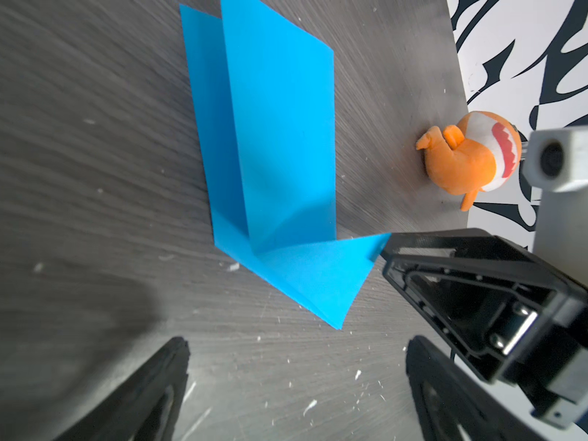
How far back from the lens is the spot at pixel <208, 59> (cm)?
I'd estimate 11.1 cm.
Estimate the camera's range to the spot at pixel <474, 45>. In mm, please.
About 471 mm.
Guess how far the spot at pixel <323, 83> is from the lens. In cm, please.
That's 16.7 cm.
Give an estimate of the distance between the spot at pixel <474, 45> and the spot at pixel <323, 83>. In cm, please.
~50.9 cm
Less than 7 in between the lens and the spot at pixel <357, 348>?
no
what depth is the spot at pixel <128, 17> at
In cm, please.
It's roughly 8.8 cm from the lens.
